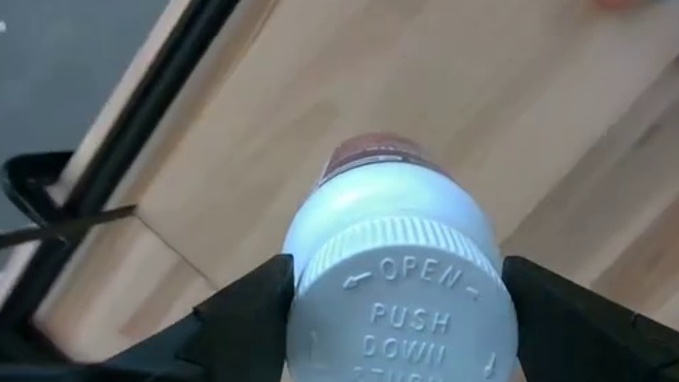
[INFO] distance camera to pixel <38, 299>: 0.41 m.
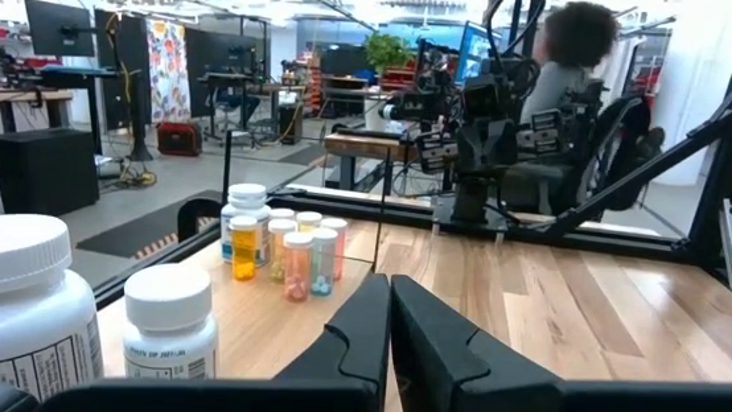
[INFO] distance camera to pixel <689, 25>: 3.86 m.
